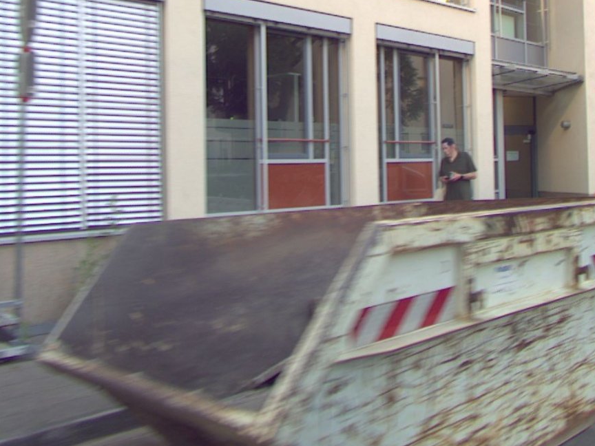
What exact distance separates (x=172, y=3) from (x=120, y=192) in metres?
2.13

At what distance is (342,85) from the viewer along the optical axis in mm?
9645

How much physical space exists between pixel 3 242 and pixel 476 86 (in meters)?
8.37

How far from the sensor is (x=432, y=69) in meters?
11.1

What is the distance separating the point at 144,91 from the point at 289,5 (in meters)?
2.45

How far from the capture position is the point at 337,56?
9733mm

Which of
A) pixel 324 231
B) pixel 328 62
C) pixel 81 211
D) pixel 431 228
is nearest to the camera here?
pixel 324 231

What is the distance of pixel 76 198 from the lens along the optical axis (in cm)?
688

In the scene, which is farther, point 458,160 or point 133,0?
point 458,160

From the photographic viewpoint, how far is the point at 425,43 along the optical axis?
1071 cm

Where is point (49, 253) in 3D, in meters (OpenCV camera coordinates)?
(-2.43, 0.29, 6.63)

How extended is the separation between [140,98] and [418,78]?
685 cm

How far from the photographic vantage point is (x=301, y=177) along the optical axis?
9.24m

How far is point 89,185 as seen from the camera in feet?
22.8

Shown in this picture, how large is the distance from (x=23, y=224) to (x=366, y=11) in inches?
223

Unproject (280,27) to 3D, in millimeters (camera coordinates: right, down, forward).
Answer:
(-216, -2469, 8812)

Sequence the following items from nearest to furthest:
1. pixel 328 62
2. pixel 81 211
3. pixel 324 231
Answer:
1. pixel 324 231
2. pixel 81 211
3. pixel 328 62

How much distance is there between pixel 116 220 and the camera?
7309mm

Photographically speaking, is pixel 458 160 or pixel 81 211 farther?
pixel 458 160

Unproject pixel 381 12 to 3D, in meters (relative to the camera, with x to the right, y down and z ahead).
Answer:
(1.24, -2.99, 9.89)

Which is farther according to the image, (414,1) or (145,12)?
(414,1)

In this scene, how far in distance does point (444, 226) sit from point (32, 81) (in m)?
4.10

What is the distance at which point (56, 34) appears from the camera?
21.7ft
